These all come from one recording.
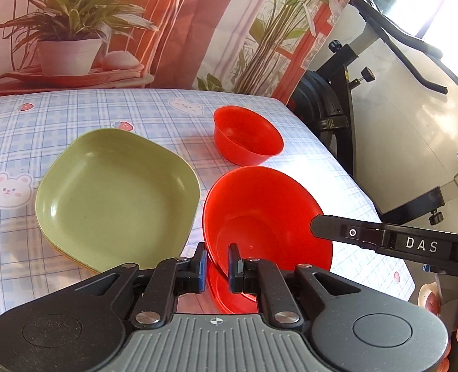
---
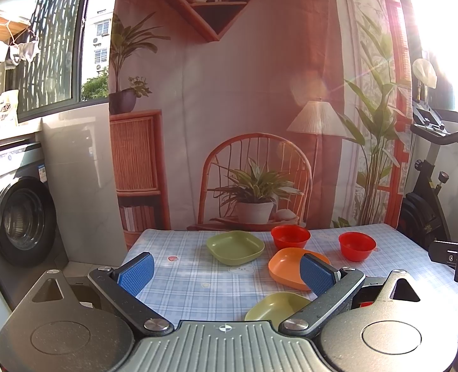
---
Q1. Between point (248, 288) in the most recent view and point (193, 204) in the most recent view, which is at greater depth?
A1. Point (193, 204) in the most recent view.

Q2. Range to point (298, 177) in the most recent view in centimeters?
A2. About 78.5 cm.

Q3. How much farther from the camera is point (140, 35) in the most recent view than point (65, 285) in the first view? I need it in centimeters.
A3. 47.3 cm.

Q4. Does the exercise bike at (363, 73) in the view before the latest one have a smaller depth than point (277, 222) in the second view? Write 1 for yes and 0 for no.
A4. 1

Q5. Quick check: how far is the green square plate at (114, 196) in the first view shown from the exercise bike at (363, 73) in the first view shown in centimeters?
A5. About 76.3 cm.

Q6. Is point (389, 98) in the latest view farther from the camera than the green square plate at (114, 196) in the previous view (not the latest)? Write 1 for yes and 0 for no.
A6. 1

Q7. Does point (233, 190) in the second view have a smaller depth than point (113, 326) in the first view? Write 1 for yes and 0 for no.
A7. 0

